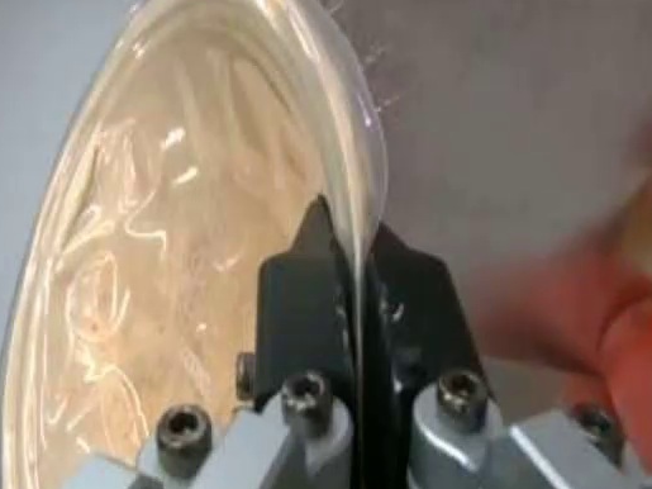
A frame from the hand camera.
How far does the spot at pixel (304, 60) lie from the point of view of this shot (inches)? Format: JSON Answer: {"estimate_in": 6.0}
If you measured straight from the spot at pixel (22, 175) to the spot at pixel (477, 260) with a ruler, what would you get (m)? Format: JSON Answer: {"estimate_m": 3.405}
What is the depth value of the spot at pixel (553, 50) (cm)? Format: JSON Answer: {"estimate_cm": 33.2}
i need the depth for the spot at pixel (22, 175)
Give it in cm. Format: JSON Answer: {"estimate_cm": 327.7}
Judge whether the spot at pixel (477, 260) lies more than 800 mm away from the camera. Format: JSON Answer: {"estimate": false}
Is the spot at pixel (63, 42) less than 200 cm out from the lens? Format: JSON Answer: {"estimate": false}
